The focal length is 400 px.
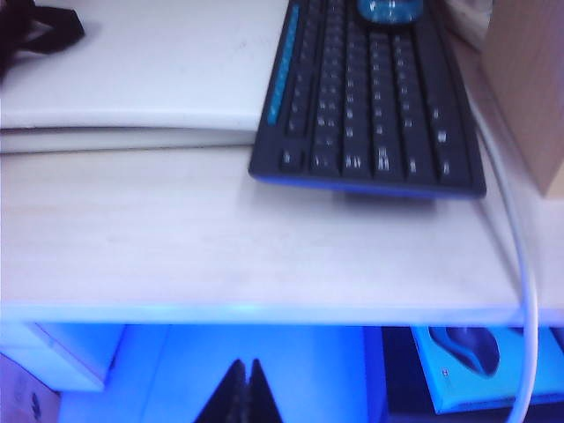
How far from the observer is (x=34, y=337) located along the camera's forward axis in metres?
0.73

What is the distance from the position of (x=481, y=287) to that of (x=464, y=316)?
0.02 meters

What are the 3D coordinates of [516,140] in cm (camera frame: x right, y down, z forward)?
(19.0, -5.8, 33.3)

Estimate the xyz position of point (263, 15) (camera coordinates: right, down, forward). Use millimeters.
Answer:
(-24, -204, 422)

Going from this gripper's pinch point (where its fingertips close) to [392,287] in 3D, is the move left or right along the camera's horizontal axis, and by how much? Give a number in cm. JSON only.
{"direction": "right", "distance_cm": 7.6}

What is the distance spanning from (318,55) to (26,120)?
0.26 m

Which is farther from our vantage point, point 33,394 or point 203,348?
point 203,348

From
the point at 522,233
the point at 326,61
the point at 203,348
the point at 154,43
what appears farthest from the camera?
the point at 203,348

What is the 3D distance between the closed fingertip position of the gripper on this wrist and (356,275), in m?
0.17

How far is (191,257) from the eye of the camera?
286 mm

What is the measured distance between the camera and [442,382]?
46.2cm

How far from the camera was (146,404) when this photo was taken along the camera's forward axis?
36.14 inches

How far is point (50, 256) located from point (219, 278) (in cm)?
13.5

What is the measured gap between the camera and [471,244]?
27.0 cm

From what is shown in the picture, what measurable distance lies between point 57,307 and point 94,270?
33mm

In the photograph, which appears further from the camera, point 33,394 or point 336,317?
point 33,394

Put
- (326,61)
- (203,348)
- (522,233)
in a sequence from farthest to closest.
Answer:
(203,348) → (326,61) → (522,233)

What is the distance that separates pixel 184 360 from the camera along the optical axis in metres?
0.98

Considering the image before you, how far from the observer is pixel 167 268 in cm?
28.2

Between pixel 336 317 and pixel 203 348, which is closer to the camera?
pixel 336 317

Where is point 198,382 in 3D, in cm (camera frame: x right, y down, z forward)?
(-20.7, 40.3, 94.4)

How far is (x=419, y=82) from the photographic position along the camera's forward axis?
298 mm

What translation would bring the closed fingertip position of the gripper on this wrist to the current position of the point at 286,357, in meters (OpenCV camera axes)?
(0.008, 0.317, 0.872)

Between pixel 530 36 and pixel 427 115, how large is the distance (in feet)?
0.39

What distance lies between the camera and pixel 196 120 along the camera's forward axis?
0.32 m

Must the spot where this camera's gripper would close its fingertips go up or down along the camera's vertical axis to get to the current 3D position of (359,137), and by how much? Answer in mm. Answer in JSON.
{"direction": "up", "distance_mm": 84}

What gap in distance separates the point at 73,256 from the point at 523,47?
0.38m
